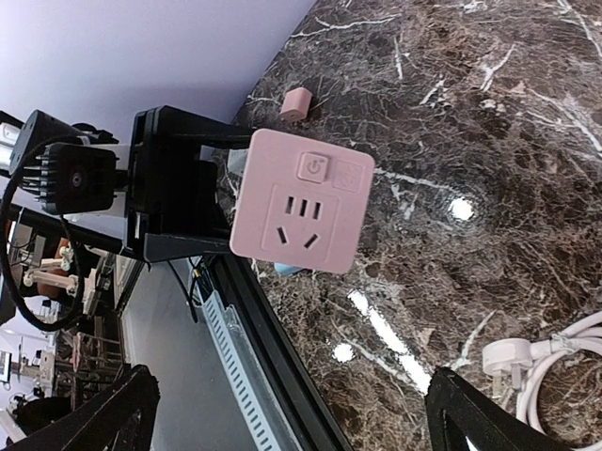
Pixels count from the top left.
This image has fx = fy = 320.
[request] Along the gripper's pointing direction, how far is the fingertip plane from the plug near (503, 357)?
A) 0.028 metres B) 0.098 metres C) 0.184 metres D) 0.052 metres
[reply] D)
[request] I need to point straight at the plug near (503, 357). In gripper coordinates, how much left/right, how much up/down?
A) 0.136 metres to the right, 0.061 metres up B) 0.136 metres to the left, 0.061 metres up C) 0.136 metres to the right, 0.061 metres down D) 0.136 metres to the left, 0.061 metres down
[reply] C)
